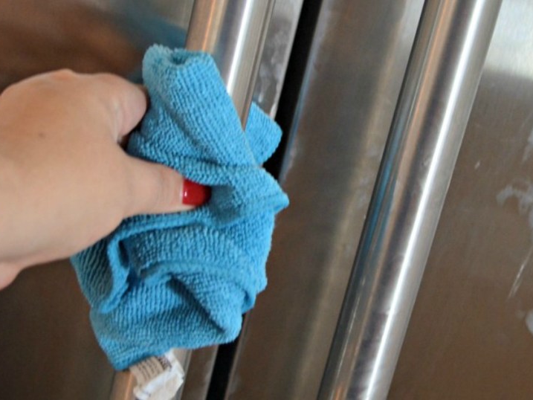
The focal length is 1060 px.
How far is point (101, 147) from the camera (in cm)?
59.2
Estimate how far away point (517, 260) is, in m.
0.833
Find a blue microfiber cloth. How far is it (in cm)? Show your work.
Position in the image: (193, 244)
Endpoints: (156, 355), (211, 59)
Apparent size = √((211 - 156)² + (355 - 59)²) = 301 px
Actual size ≈ 19.0 cm
Distance from the camera = focal length · actual size / apparent size = 1060 · 19.0 / 301 = 66.9 cm
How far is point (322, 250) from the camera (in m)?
0.841
